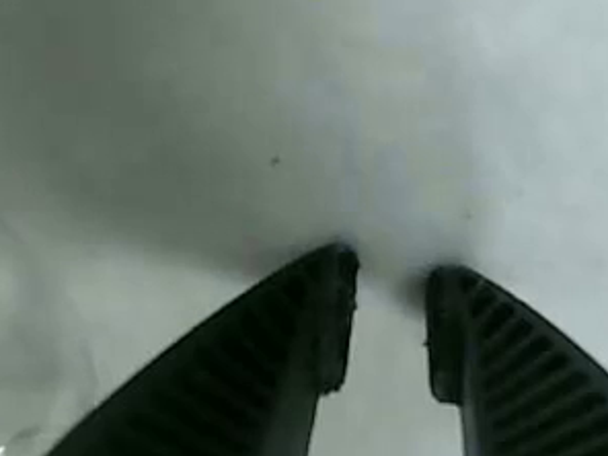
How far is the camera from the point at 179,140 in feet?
0.429

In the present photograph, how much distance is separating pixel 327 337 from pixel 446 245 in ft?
0.081

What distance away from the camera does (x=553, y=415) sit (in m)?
0.099

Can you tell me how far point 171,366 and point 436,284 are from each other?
0.137 feet

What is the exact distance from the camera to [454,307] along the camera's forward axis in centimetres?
12.3

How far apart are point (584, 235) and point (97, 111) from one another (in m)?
0.070

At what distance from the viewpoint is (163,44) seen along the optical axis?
0.397ft

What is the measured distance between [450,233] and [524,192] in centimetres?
1.3

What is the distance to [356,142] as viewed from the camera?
0.412 feet

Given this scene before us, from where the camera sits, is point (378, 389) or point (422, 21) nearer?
point (422, 21)

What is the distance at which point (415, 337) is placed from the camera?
0.148 meters

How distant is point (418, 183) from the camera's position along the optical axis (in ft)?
0.420

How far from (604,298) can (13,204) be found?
3.48 inches

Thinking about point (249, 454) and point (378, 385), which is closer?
point (249, 454)

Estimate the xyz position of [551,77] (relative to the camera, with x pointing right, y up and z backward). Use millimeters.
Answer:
(31, 19, -113)

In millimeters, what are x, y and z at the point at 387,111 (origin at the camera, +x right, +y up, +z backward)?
(11, 15, -121)

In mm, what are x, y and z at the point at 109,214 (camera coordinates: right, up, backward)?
(-28, 2, -143)

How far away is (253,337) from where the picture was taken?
0.115 metres

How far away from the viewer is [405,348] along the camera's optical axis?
0.150m

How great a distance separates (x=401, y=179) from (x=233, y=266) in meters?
0.032
